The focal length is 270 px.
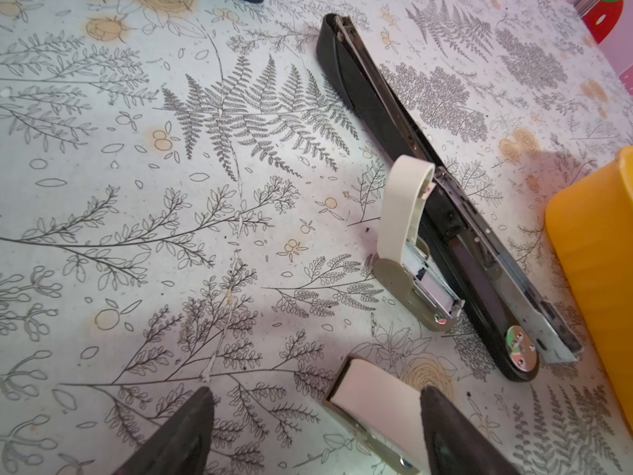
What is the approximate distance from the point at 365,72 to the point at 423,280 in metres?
0.147

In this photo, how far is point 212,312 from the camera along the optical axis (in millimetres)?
136

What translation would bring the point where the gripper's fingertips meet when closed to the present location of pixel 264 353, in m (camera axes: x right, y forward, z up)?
(-0.027, 0.045, -0.002)

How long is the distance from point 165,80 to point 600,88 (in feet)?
2.061

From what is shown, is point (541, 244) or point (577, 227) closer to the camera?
point (577, 227)

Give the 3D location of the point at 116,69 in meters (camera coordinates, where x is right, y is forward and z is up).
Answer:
(-0.121, 0.166, 0.095)

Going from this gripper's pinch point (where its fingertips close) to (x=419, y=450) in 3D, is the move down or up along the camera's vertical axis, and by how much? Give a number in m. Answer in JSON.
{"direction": "down", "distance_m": 0.025}

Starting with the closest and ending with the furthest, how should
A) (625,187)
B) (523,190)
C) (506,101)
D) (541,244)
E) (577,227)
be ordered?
1. (625,187)
2. (577,227)
3. (541,244)
4. (523,190)
5. (506,101)

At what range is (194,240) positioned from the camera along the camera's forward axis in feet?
0.478

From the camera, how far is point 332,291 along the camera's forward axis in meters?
0.161

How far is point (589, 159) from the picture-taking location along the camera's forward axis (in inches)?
13.28

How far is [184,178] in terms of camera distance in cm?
15.6

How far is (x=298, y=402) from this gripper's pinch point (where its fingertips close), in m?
0.049

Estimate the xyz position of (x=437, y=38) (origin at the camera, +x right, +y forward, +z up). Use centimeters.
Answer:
(13.9, 31.2, 21.3)

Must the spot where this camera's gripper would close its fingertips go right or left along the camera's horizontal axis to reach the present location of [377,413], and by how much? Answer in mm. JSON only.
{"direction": "right", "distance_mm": 26}

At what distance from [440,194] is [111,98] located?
0.689 feet

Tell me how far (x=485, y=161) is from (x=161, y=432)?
0.306m

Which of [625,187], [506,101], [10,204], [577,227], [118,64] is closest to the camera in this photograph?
[10,204]

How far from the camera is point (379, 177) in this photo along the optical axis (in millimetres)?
206

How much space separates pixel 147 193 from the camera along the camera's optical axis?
0.146 meters

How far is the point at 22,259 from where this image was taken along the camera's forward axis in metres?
0.119

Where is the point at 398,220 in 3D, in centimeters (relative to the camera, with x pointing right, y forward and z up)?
(4.1, 13.3, 0.8)

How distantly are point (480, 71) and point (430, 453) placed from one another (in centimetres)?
38.0

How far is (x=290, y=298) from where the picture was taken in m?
0.151

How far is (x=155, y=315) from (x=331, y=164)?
140mm

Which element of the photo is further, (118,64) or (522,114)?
(522,114)

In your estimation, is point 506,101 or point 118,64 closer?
point 118,64
